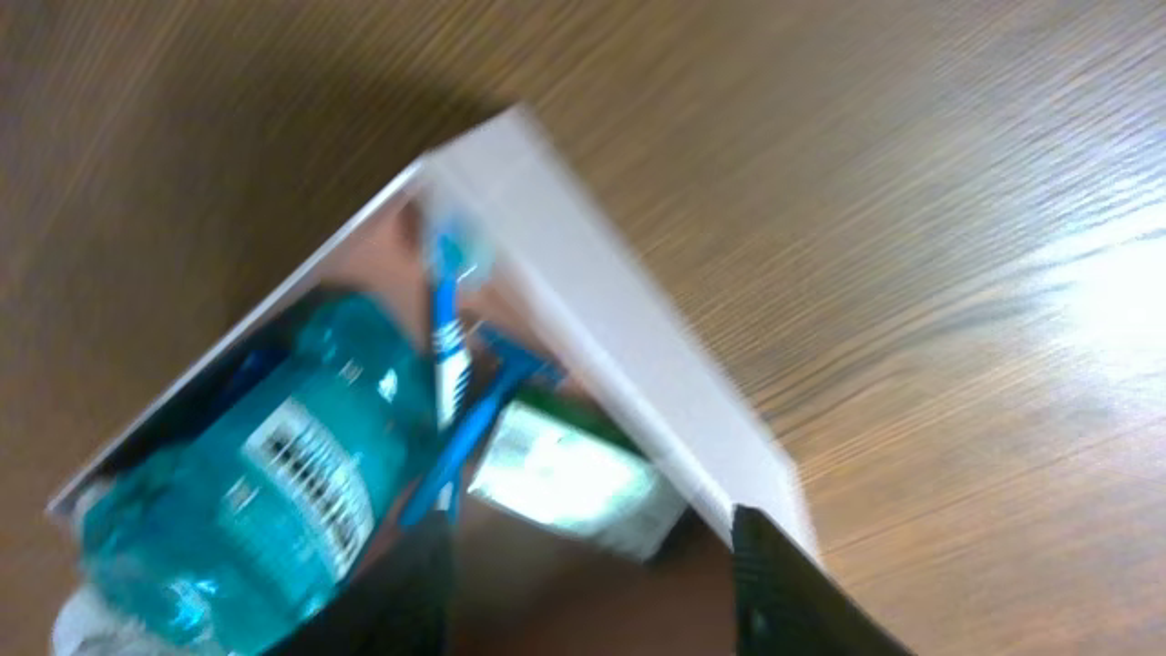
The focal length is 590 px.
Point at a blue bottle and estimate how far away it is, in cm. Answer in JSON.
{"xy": [228, 531], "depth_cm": 14.9}
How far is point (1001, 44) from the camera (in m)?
0.18
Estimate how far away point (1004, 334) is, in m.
0.22
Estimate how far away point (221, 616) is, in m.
0.14
